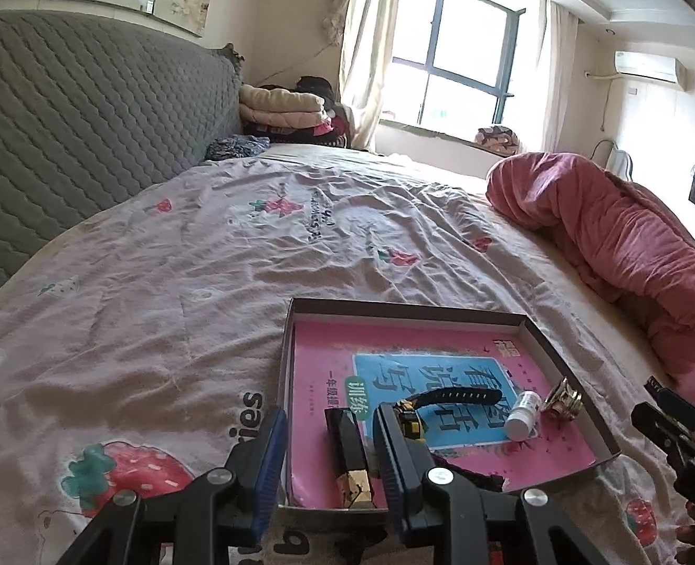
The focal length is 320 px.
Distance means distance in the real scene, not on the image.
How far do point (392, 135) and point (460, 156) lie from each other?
667 mm

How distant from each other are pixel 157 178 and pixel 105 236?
1.624 ft

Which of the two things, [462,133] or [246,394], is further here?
[462,133]

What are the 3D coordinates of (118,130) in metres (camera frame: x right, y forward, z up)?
(-0.573, 0.610, 0.424)

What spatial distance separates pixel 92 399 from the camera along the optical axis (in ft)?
0.635

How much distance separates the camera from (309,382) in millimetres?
271

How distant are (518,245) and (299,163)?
79.5 cm

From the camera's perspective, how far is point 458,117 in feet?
10.423

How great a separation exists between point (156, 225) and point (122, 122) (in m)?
0.425

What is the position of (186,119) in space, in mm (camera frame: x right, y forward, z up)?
(-578, 982, 630)

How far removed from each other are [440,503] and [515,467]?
21.2 cm

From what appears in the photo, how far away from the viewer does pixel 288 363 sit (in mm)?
275

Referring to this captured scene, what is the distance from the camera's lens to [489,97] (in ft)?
10.018

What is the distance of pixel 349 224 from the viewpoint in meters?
0.611

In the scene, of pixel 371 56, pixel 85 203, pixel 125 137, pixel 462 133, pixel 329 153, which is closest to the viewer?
pixel 85 203

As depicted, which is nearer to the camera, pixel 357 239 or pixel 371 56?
pixel 357 239

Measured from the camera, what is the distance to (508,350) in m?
0.356

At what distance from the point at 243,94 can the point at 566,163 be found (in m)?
1.633

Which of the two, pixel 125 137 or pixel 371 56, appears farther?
pixel 371 56

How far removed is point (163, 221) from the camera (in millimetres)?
522

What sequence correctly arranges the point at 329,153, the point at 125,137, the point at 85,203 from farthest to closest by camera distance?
the point at 329,153
the point at 125,137
the point at 85,203

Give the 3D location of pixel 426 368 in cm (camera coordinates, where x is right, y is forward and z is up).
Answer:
(8.0, 30.7, -8.4)

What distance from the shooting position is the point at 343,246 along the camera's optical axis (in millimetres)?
524
